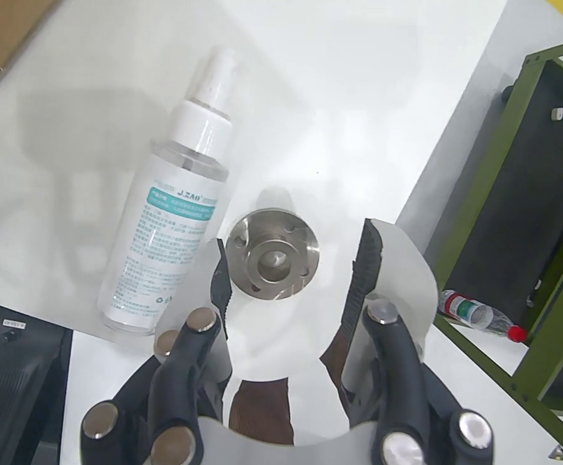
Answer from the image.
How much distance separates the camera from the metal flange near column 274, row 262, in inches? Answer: about 6.8 inches
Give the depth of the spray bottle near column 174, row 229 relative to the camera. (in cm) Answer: about 14.7 centimeters
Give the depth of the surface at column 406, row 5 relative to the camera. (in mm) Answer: about 158 millimeters
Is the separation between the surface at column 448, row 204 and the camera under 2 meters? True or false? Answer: true
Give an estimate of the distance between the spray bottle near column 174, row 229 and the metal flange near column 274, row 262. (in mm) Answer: about 56 millimeters
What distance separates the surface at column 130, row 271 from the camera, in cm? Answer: about 14.7 centimeters
